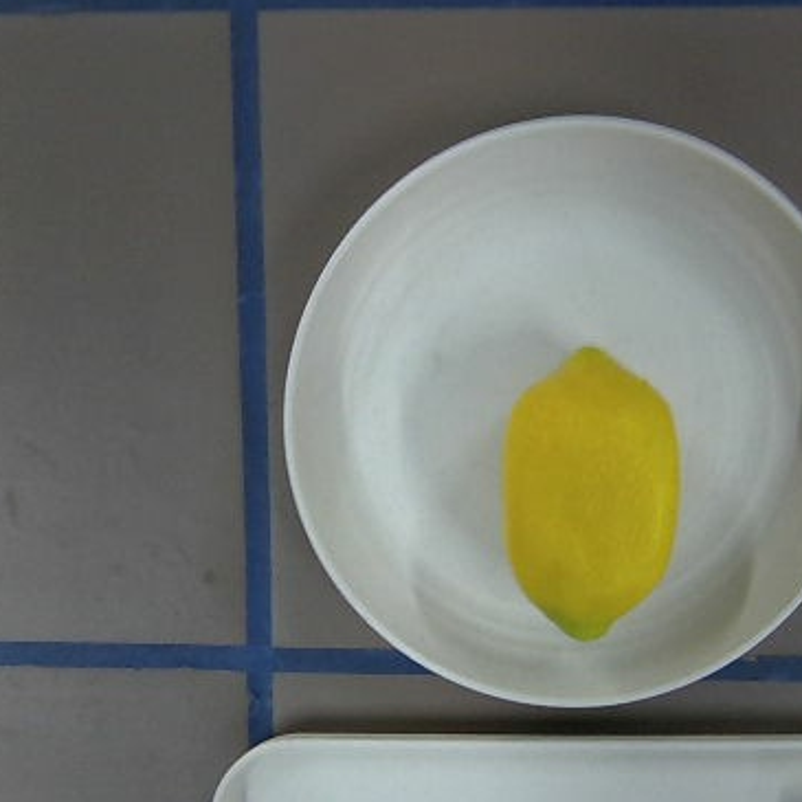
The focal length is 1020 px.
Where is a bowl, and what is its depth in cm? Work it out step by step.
Location: (557, 236)
Opposite edges: (577, 117), (577, 706)
Size in the image = 706 - 117 = 589 px
Physical size ≈ 20.4 cm
Distance = focal length · physical size / size in the image = 1020 · 20.4 / 589 = 35.3 cm
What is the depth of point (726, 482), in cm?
37.1
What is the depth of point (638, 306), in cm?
36.4
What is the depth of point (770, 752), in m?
0.385
